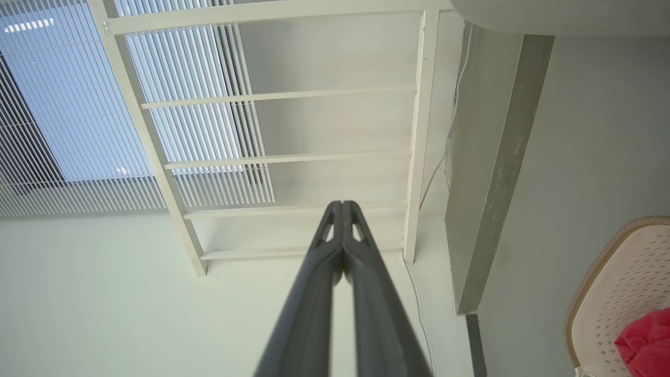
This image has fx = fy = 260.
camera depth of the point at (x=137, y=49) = 74.6cm
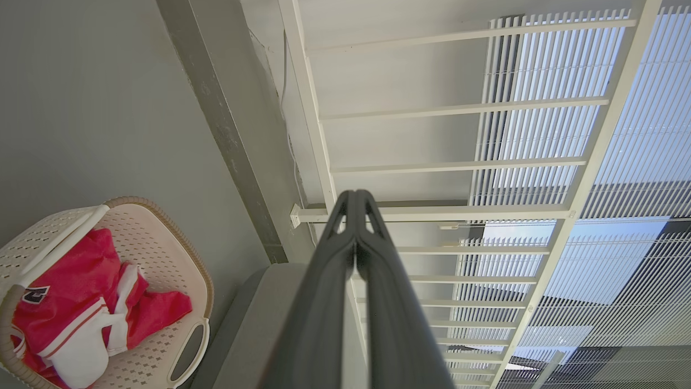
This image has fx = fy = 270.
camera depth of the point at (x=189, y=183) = 63.3cm
